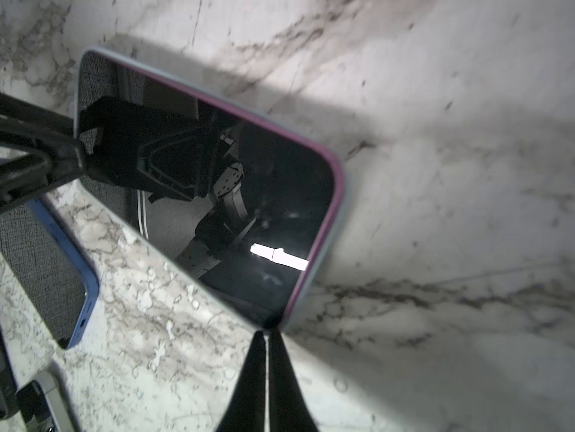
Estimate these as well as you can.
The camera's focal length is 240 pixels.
### Does the point at 285,194 fall at a range of less than 61 millimeters from the camera?
No

### Check whether the distance from the camera to the point at 518,59 exceeds 120 millimeters.
No

### What's the distance from my viewpoint to the point at 454,324? Roughly is fine.
About 82 millimeters

